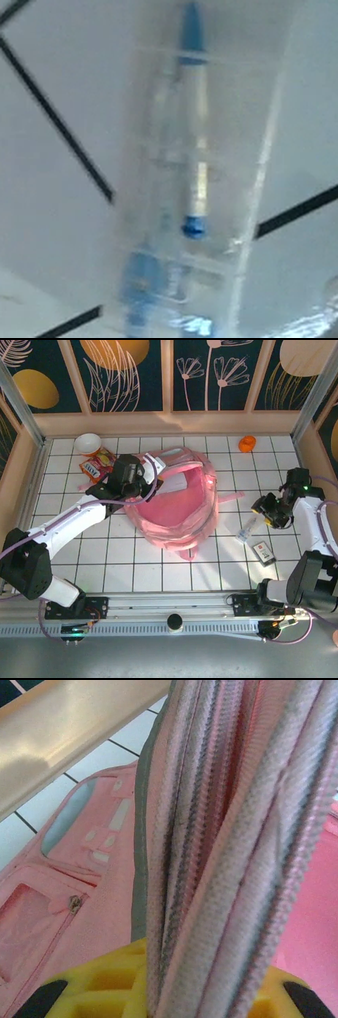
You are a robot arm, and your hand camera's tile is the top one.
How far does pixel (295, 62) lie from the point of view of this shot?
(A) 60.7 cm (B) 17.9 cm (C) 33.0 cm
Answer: (B) 17.9 cm
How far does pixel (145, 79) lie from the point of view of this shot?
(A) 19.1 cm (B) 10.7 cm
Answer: (A) 19.1 cm
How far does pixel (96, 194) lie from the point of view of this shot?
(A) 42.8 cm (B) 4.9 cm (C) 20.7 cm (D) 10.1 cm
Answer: (C) 20.7 cm
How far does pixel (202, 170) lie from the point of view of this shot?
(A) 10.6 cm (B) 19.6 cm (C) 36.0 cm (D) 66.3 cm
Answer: (B) 19.6 cm
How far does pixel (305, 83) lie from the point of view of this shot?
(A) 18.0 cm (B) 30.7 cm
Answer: (A) 18.0 cm
